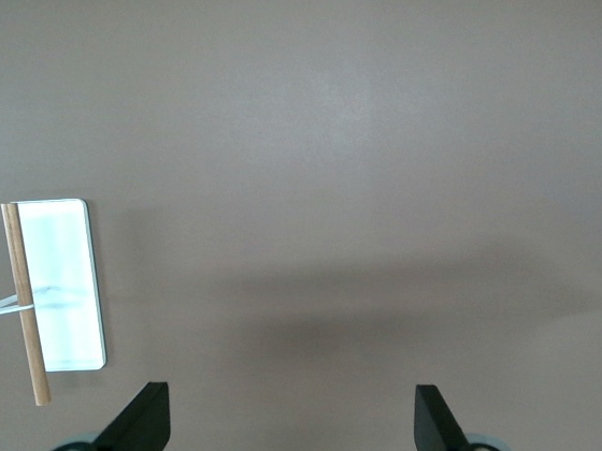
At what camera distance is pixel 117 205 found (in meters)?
0.570

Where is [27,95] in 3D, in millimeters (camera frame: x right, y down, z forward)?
(-356, -170, 560)

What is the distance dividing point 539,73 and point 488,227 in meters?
0.201

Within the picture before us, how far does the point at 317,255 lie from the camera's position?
0.558 m

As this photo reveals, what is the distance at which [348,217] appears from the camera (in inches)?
21.60

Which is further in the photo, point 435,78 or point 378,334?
point 378,334

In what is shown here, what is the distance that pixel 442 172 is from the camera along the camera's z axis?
0.532 metres

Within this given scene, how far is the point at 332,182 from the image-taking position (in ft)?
1.786

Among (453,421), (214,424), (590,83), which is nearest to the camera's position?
(453,421)

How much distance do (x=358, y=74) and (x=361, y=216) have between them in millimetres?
180

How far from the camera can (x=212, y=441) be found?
604 millimetres

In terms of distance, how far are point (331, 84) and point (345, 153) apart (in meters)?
0.088

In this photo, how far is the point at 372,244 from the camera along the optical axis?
0.551 metres

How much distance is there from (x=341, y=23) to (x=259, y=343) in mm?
434

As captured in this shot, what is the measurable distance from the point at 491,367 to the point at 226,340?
1.219 ft

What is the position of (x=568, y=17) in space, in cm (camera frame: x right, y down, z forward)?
(32.7, -25.5, 49.8)

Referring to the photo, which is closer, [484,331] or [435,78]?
[435,78]

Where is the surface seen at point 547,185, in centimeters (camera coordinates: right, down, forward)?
(32.0, -5.2, 52.4)

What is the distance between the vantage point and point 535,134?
0.518 meters

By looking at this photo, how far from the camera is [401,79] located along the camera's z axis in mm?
522

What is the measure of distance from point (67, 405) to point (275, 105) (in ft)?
1.718

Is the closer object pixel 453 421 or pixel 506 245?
pixel 453 421

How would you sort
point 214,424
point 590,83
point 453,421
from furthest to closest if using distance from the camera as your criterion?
1. point 214,424
2. point 590,83
3. point 453,421
